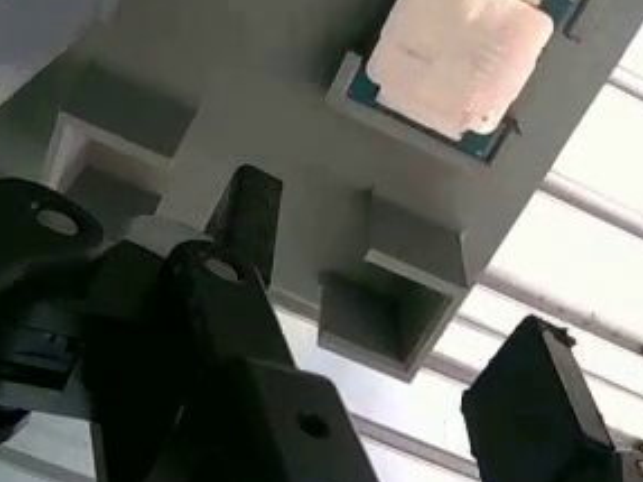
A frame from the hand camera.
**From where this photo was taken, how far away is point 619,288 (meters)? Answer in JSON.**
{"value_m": 0.309}

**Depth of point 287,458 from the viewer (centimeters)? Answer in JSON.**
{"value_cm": 7.8}

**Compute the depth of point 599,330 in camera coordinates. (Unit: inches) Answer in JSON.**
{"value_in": 12.5}

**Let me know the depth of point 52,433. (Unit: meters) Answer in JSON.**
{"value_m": 0.353}

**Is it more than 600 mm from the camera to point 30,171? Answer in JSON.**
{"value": false}

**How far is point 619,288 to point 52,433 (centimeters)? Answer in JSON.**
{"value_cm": 22.6}

